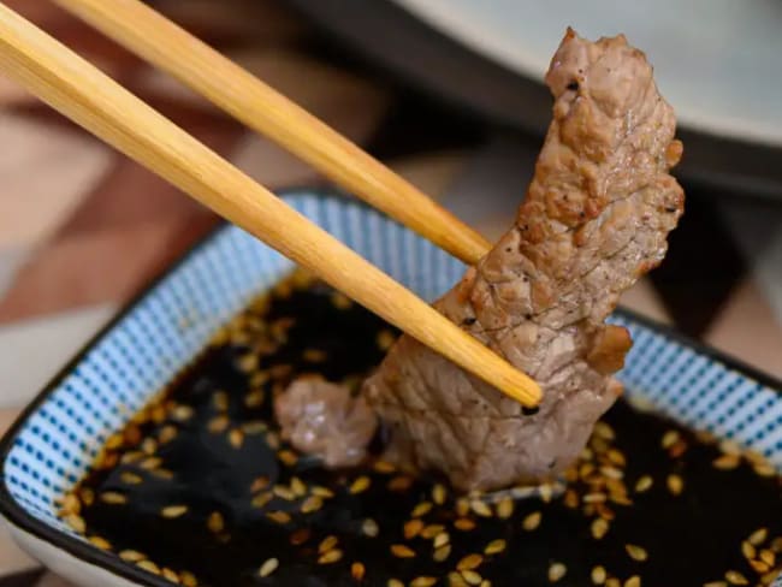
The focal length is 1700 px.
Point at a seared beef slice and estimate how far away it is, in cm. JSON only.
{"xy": [549, 283], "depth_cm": 22.5}
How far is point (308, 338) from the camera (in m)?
0.28
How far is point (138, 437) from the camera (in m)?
0.26
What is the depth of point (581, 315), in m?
0.23
